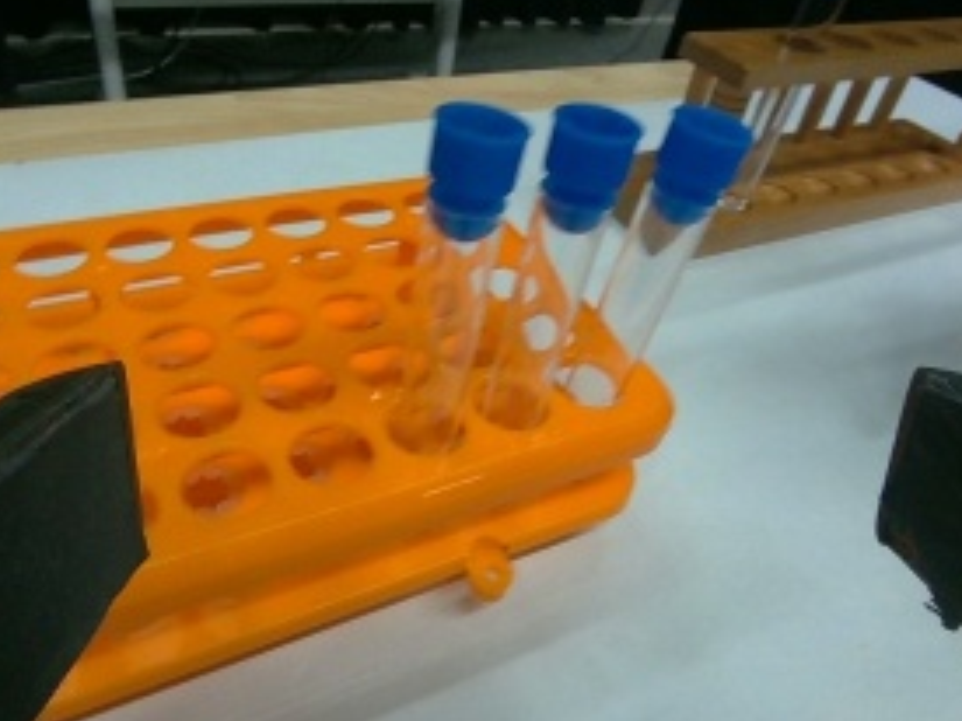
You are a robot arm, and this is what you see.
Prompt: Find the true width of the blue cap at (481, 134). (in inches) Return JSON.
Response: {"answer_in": 0.5}

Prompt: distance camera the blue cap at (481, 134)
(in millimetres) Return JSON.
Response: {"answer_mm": 121}

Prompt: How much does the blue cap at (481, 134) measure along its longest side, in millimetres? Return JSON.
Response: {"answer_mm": 23}

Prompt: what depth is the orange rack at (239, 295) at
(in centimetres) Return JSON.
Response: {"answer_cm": 19.9}

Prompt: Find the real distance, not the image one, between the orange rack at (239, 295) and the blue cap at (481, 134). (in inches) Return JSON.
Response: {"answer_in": 3.9}

